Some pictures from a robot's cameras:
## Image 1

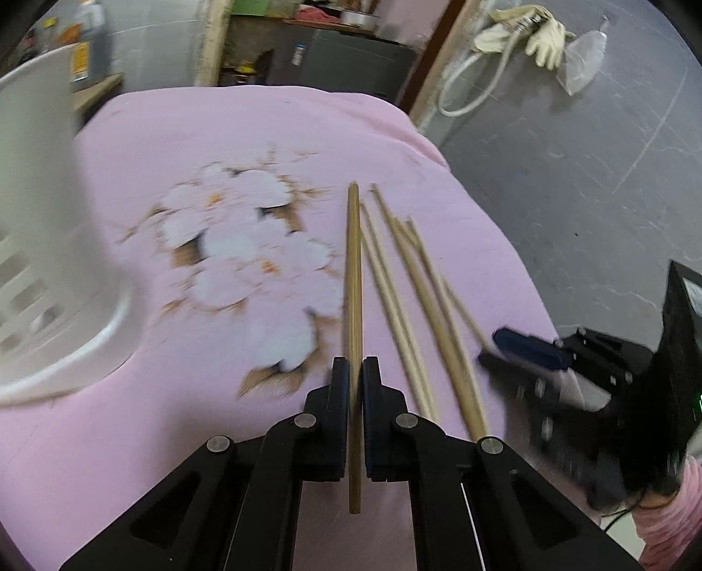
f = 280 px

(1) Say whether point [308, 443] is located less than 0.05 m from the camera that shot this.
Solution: Nope
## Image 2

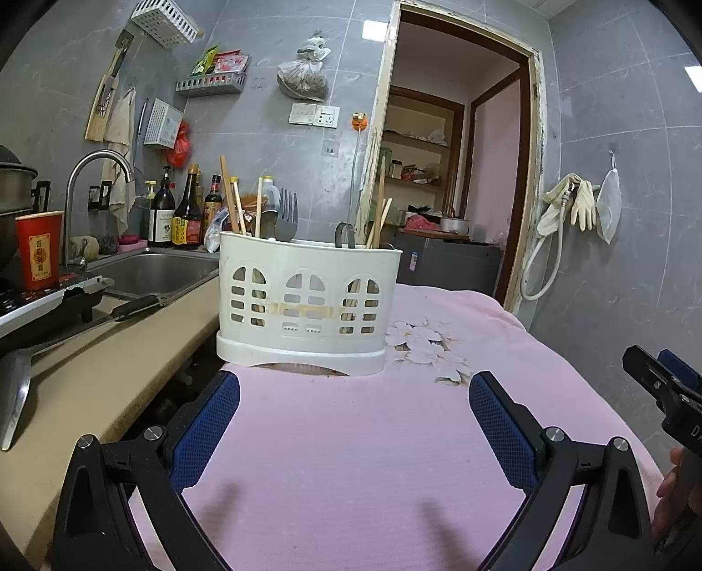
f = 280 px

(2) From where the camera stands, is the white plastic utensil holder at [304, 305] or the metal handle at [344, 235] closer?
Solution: The white plastic utensil holder
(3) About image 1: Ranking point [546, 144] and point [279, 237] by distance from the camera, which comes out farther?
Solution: Point [546, 144]
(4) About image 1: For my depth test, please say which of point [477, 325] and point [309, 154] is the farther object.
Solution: Point [309, 154]
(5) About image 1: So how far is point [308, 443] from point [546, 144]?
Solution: Approximately 0.883 m
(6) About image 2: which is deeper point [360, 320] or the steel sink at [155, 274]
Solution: The steel sink at [155, 274]
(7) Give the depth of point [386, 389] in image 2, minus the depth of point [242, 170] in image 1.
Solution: 0.053 m
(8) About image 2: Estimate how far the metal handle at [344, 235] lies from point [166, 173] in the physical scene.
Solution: Approximately 0.765 m
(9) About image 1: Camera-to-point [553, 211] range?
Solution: Approximately 0.610 m
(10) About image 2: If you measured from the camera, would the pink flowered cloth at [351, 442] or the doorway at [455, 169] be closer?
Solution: The pink flowered cloth
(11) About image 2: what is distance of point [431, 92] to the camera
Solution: Approximately 1.896 m
